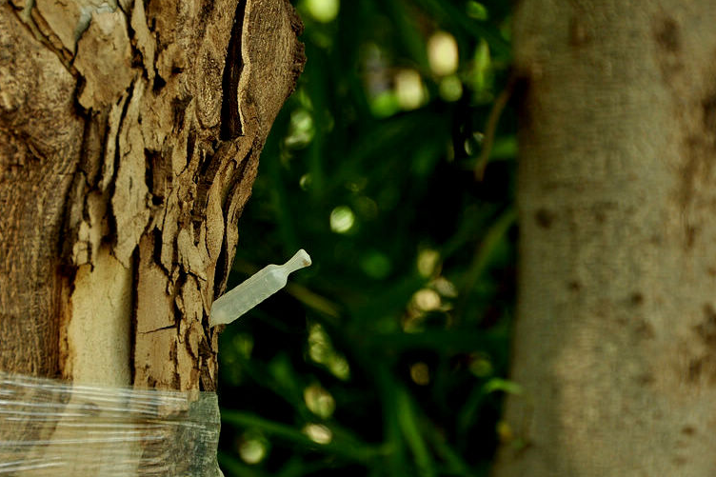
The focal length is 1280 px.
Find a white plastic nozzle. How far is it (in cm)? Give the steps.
Location: (254, 289)
Endpoints: (208, 321), (307, 254)
Apparent size = √((307 − 208)² + (321 − 254)²) = 120 px
True size ≈ 6.5 cm
Distance from the camera = focal length × true size ÷ apparent size = 1280 × 6.5 ÷ 120 = 69.3 cm
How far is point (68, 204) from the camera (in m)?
0.638
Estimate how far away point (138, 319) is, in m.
0.661
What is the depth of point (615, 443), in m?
0.952
